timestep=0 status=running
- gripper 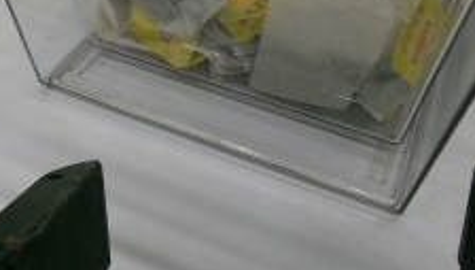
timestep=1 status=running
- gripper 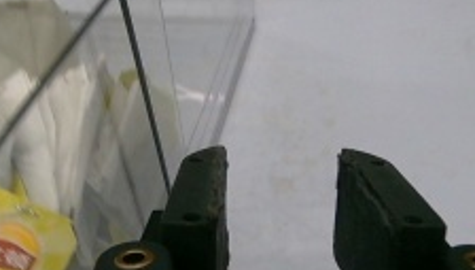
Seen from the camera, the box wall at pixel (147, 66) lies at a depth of one hundred forty-three millimetres.
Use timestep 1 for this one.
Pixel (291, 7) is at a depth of three hundred forty millimetres.
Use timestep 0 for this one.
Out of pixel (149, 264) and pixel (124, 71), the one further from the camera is pixel (124, 71).
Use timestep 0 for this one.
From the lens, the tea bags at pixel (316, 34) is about one hundred fifty-four millimetres away.
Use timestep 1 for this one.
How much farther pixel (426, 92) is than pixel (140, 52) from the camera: one hundred nineteen millimetres.
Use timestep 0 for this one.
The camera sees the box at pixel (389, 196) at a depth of one hundred sixty-seven millimetres.
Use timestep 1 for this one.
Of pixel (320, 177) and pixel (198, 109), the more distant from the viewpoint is pixel (198, 109).
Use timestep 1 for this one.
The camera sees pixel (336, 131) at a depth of two hundred thirty-seven millimetres.
